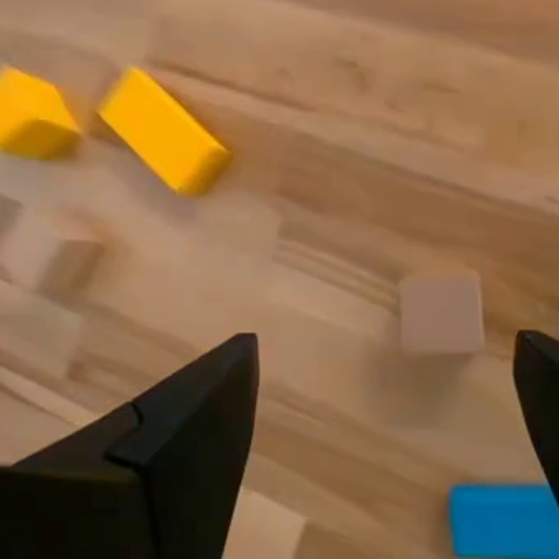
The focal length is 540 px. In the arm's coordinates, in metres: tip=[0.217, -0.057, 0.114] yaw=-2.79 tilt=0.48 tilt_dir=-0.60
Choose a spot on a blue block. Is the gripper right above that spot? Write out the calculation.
Blue block: pixel (506, 519)
Going straight down, the gripper lands at: (450, 313)
Offset right in the picture ≈ 0.021 m
Offset up in the picture ≈ -0.081 m
Picture right, in the arm's axes = (cos(yaw), sin(yaw)) = (cos(-2.79), sin(-2.79)) = (-0.939, -0.344)
Picture up, in the arm's axes = (-sin(yaw), cos(yaw)) = (0.344, -0.939)
Move = offset right × picture right + offset up × picture up = 0.021 × (-0.939, -0.344) + (-0.081) × (0.344, -0.939) = (-0.048, 0.069) m
Target = tip + move = (0.217, -0.057) + (-0.048, 0.069) = (0.169, 0.012) m
Distance to move = √((-0.048)² + 0.069²) = 0.084 m
Lined up (within 0.02 m)? 0.084 ≥ 0.02, so no
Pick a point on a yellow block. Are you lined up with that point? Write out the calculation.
Yellow block: pixel (177, 148)
Going straight down, the gripper lands at: (450, 313)
Offset right in the picture ≈ -0.124 m
Offset up in the picture ≈ 0.074 m
Picture right, in the arm's axes = (cos(yaw), sin(yaw)) = (cos(-2.79), sin(-2.79)) = (-0.939, -0.344)
Picture up, in the arm's axes = (-sin(yaw), cos(yaw)) = (0.344, -0.939)
Move = offset right × picture right + offset up × picture up = -0.124 × (-0.939, -0.344) + 0.074 × (0.344, -0.939) = (0.142, -0.027) m
Target = tip + move = (0.217, -0.057) + (0.142, -0.027) = (0.359, -0.084) m
Distance to move = √(0.142² + (-0.027)²) = 0.145 m
Lined up (within 0.02 m)? 0.145 ≥ 0.02, so no
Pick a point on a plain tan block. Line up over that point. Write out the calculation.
Plain tan block: pixel (440, 293)
Going straight down, the gripper lands at: (450, 313)
Offset right in the picture ≈ -0.004 m
Offset up in the picture ≈ 0.009 m
Picture right, in the arm's axes = (cos(yaw), sin(yaw)) = (cos(-2.79), sin(-2.79)) = (-0.939, -0.344)
Picture up, in the arm's axes = (-sin(yaw), cos(yaw)) = (0.344, -0.939)
Move = offset right × picture right + offset up × picture up = -0.004 × (-0.939, -0.344) + 0.009 × (0.344, -0.939) = (0.007, -0.007) m
Target = tip + move = (0.217, -0.057) + (0.007, -0.007) = (0.224, -0.064) m
Distance to move = √(0.007² + (-0.007)²) = 0.010 m
Lined up already (within 0.02 m)? 0.010 < 0.02, so yes
